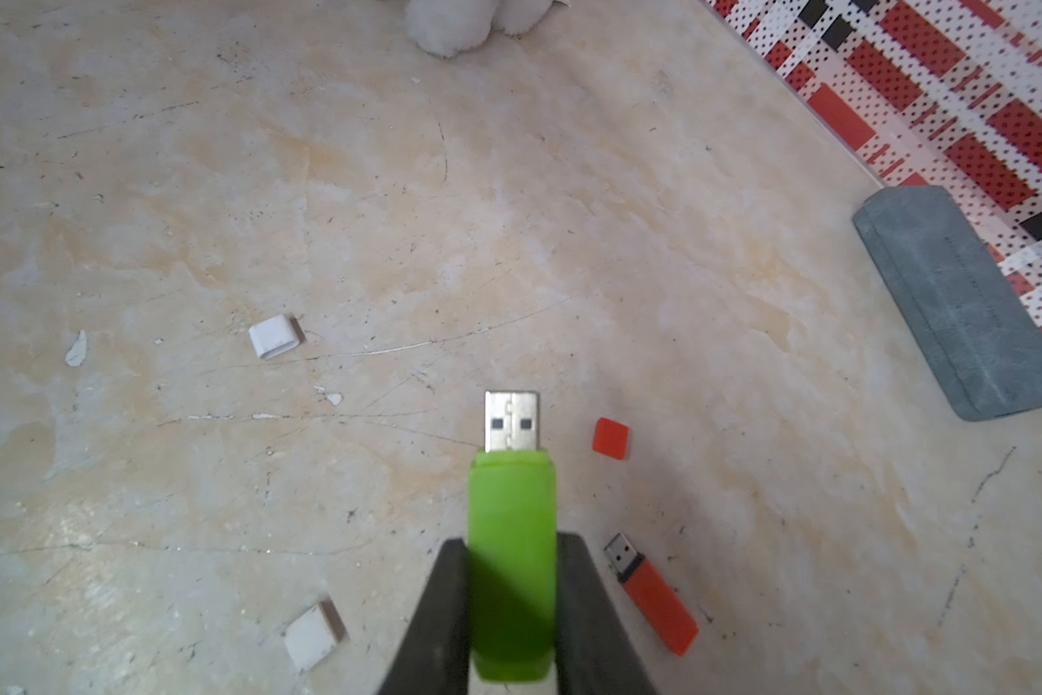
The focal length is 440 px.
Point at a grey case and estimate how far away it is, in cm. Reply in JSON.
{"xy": [961, 303], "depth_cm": 29.7}
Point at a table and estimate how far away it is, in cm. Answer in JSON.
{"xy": [143, 205], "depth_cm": 24.5}
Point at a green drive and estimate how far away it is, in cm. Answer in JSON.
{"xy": [511, 523], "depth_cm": 8.7}
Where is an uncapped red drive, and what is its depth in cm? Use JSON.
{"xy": [651, 593], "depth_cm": 21.2}
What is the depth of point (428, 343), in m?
0.25
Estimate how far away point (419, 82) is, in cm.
32.4
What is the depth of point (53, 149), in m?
0.25
